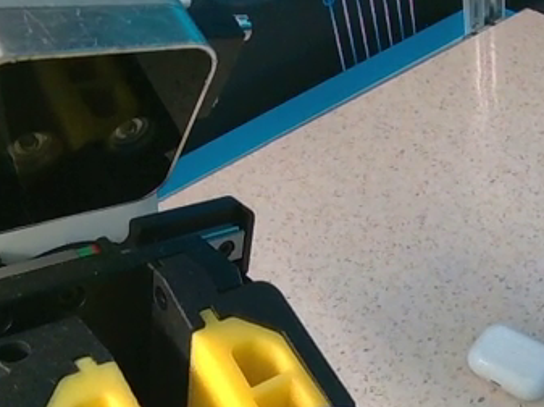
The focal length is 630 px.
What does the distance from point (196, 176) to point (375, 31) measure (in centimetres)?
30.1

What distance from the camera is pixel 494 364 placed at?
0.431 m

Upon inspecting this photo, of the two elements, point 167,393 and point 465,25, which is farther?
point 465,25

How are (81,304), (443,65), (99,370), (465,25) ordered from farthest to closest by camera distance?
(465,25) → (443,65) → (81,304) → (99,370)

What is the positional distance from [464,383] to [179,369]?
0.357m

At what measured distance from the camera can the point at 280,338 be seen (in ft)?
0.454

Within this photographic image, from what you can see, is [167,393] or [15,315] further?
[167,393]

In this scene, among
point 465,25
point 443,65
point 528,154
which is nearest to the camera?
point 528,154

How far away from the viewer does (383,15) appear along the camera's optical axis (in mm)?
819

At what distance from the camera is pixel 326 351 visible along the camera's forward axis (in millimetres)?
498

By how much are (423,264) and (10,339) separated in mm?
457

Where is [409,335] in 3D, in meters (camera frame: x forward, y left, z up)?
(0.490, -0.108, -0.104)

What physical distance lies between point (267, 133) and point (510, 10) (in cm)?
36.6

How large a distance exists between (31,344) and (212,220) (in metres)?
0.064

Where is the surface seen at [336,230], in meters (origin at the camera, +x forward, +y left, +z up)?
(0.600, -0.061, -0.026)

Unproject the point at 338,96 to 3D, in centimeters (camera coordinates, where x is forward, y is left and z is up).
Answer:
(78.9, -8.1, 13.0)

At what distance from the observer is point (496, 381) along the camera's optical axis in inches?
16.92

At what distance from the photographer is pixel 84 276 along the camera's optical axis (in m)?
0.137

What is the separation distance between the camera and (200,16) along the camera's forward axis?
4.75 inches

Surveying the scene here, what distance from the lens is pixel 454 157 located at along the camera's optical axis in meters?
0.635

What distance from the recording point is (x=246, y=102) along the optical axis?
0.788m

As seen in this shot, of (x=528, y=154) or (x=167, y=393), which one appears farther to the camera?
(x=528, y=154)

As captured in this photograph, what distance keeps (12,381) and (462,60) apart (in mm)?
730
